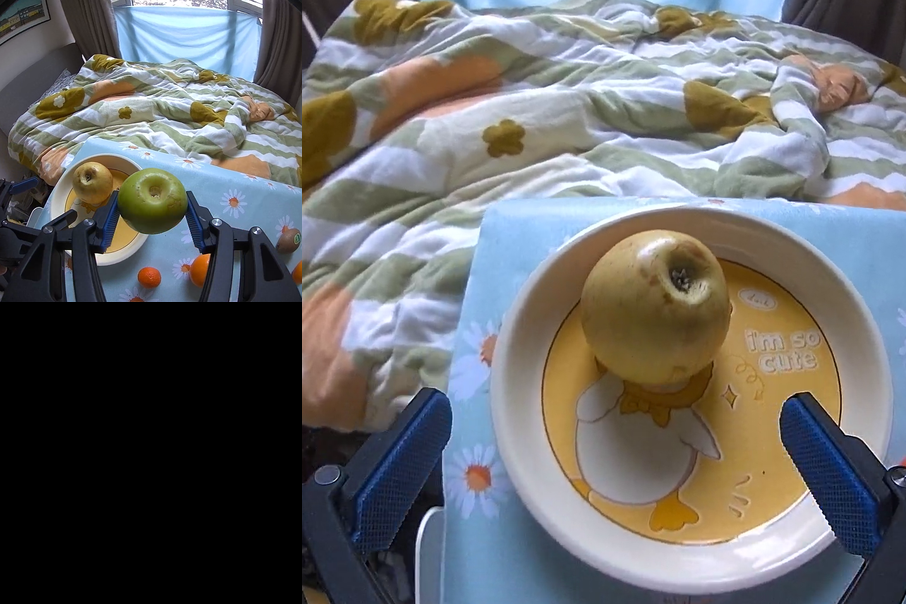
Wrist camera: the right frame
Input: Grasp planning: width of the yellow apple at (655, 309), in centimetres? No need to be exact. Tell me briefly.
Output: Measured across, the yellow apple at (655, 309) comes to 7 centimetres.
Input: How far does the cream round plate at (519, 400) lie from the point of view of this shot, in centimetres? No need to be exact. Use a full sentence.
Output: The camera sees the cream round plate at (519, 400) at a depth of 17 centimetres.
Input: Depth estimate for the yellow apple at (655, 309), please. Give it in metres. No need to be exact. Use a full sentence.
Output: The yellow apple at (655, 309) is at a depth of 0.15 metres.
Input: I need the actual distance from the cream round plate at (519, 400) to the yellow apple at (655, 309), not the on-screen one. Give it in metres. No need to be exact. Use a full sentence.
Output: The distance from the cream round plate at (519, 400) to the yellow apple at (655, 309) is 0.08 metres.
